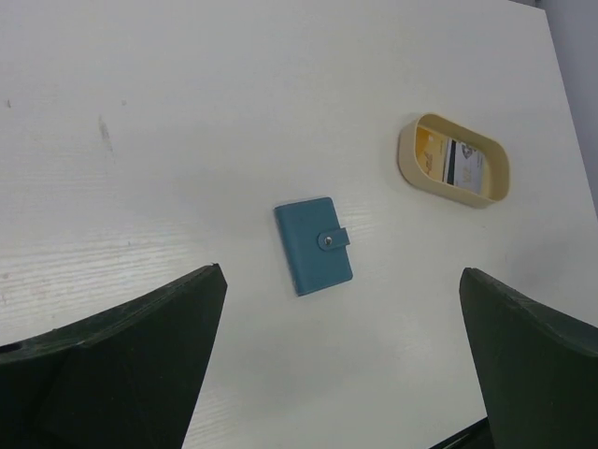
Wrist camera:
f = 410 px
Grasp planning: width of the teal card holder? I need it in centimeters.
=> About 7.8 cm.
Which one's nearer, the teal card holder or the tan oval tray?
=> The teal card holder sits closer.
